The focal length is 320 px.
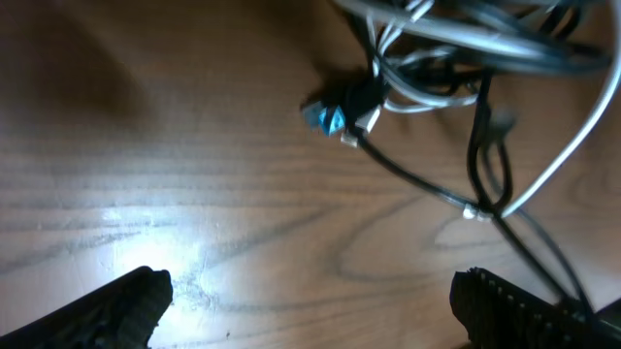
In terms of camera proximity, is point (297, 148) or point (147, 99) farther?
point (297, 148)

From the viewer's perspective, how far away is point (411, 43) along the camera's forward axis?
198mm

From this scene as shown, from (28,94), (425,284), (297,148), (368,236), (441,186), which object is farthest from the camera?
(425,284)

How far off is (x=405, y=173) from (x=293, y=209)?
9.0cm

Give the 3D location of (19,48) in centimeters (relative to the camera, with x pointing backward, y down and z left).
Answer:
(-11.5, -4.6, 10.8)

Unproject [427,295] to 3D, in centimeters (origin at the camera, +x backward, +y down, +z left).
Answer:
(-28.8, 11.1, -10.5)

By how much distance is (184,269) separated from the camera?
0.555 ft

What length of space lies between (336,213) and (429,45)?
4.95 inches

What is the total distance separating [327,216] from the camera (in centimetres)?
20.6

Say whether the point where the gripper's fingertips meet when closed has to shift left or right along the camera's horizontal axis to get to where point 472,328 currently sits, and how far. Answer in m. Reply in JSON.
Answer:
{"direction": "right", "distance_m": 0.048}

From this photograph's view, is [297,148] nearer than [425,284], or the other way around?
[297,148]

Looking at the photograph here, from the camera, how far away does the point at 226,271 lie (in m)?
0.182

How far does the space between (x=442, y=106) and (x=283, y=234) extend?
0.477ft

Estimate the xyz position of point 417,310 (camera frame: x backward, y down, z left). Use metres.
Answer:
(-0.287, 0.125, -0.096)

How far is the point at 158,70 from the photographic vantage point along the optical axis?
138mm

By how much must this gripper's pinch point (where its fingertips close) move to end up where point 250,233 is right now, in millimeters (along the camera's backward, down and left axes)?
(-87, 0, 35)

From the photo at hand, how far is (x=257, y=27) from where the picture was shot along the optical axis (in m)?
0.152

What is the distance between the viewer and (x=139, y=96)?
137 mm

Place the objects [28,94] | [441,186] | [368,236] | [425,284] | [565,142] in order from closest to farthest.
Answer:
1. [28,94]
2. [368,236]
3. [441,186]
4. [425,284]
5. [565,142]

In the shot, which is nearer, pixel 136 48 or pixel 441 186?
pixel 136 48

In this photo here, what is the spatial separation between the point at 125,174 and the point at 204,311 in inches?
3.61

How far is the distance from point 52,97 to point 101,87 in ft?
0.057

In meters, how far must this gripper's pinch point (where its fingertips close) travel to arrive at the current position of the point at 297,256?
0.110

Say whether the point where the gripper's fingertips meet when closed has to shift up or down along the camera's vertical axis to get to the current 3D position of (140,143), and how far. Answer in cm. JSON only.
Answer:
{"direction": "up", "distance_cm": 4.8}

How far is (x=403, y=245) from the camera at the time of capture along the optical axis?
25.2 cm

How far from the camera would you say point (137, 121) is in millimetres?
140
